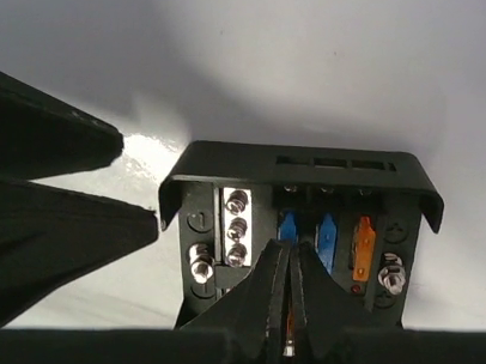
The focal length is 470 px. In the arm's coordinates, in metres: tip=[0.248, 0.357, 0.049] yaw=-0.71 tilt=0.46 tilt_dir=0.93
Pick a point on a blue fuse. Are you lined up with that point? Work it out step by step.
Blue fuse: pixel (327, 231)
Where the gripper would land: (286, 203)
Offset right in the picture ≈ 0.015 m
Offset up in the picture ≈ 0.005 m (as if seen from straight overhead; perspective puts the point's pixel below the landing spot)
Picture right, in the arm's axes = (cos(yaw), sin(yaw)) = (cos(-0.71), sin(-0.71)) = (0.758, -0.652)
Picture up, in the arm's axes = (-sin(yaw), cos(yaw)) = (0.652, 0.758)
Move = offset right × picture right + offset up × picture up = 0.015 × (0.758, -0.652) + 0.005 × (0.652, 0.758) = (0.015, -0.006) m
New position = tip + move = (0.248, 0.357) + (0.015, -0.006) = (0.263, 0.351) m
Length of the move = √(0.015² + (-0.006)²) = 0.016 m
Lined up (within 0.02 m)? 0.016 < 0.02, so yes
